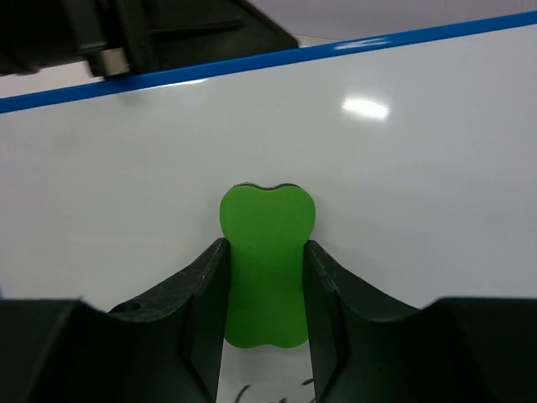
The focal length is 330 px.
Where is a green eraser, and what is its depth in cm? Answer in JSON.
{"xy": [267, 224], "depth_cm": 13.6}
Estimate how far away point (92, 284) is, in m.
0.155
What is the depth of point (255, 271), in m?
0.137
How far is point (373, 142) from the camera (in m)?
0.154
